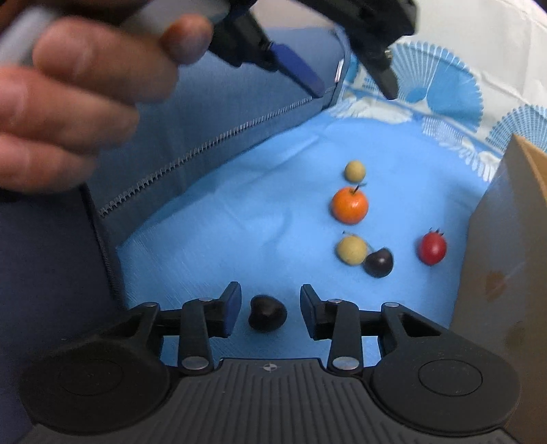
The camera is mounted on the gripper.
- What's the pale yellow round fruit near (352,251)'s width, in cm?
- 2.8cm.
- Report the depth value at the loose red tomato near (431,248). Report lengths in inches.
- 8.5in.
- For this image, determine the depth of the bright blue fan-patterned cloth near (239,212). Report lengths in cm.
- 26.7cm.
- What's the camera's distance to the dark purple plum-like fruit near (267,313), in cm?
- 16.1cm.
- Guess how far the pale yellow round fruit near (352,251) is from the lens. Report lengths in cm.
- 21.7cm.
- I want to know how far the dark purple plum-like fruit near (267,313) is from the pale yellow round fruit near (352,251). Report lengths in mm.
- 100mm.
